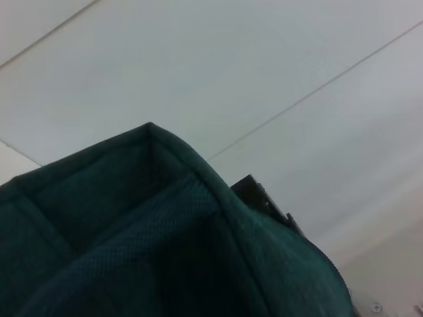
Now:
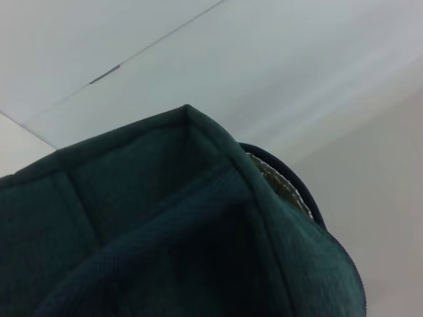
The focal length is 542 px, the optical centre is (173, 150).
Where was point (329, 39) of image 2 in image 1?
[387, 133]
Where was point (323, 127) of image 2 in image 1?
[400, 208]
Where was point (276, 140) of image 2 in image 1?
[351, 222]
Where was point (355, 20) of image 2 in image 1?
[410, 115]
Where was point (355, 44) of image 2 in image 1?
[415, 134]
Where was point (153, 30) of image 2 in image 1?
[224, 139]
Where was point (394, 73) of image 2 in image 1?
out of view
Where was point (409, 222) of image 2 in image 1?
out of view
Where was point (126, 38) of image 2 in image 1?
[202, 147]
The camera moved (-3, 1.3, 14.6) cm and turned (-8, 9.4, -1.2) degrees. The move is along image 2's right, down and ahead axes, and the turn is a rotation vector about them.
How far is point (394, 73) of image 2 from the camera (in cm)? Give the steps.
Same point in image 1: out of view, so can't triangulate
Depth ~ 131.0 cm
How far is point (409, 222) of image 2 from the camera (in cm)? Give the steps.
Same point in image 1: out of view, so can't triangulate
Depth ~ 159.6 cm
